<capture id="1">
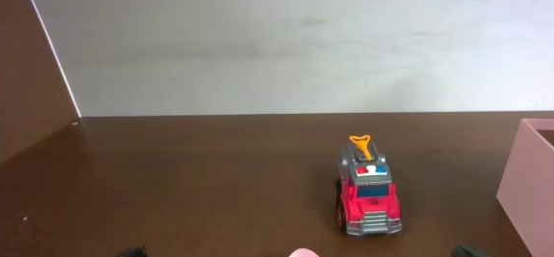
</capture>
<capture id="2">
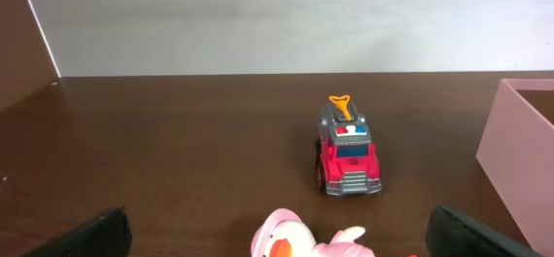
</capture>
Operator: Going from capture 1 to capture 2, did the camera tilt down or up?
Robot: down
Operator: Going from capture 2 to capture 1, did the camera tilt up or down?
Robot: up
